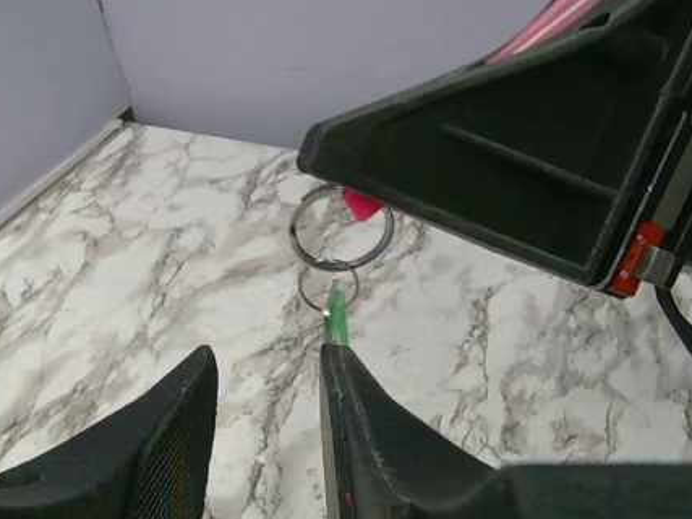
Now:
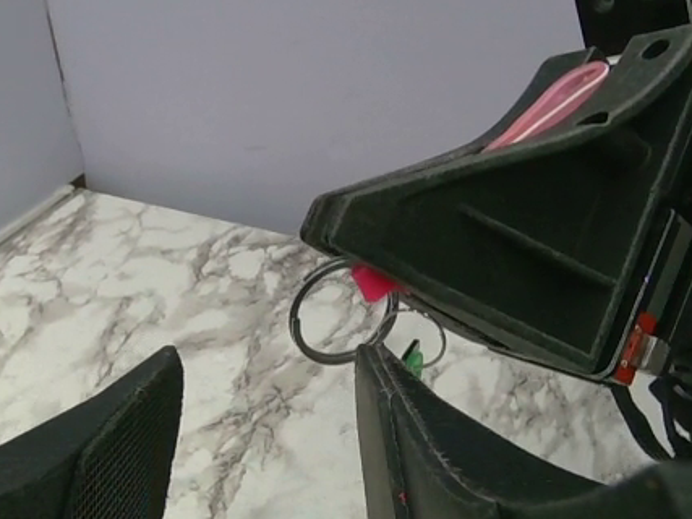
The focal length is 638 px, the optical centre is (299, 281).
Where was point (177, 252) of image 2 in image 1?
[225, 180]
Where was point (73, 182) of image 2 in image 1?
[121, 116]
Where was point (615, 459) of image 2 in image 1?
[680, 377]
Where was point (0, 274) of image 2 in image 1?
[56, 212]
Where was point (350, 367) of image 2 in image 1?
[401, 289]
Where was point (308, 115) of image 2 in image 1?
[352, 29]
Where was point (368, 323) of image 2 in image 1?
[420, 244]
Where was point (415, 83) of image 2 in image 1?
out of view
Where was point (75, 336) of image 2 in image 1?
[129, 269]
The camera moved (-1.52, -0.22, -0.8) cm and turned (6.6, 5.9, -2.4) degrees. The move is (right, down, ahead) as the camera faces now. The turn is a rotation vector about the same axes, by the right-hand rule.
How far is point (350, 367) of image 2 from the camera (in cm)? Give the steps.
Match in image 1: (401, 289)
Lens distortion: small
Without the rotation = (401, 289) rotated by (-6.6, -5.9, 2.4) degrees = (333, 365)
Shift in x = 333 - 350 = -17 px
Pixels from centre = 333 - 299 = 34 px
Depth = (focal length * move right - pixels from centre * move ahead) / shift = (638 * (-1.52) - 34 * (-0.8)) / (-17) = (-969.76 - (-27.2)) / (-17) = -942.56 / (-17) = 55.4 cm
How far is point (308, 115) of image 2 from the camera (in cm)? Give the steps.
Match in image 1: (352, 29)
Lens distortion: small
Without the rotation = (352, 29) rotated by (-6.6, -5.9, 2.4) degrees = (294, 112)
Shift in x = 294 - 308 = -14 px
Pixels from centre = 294 - 299 = -5 px
Depth = (focal length * move right - pixels from centre * move ahead) / shift = (638 * (-1.52) - (-5) * (-0.8)) / (-14) = (-969.76 - 4) / (-14) = -973.76 / (-14) = 69.6 cm
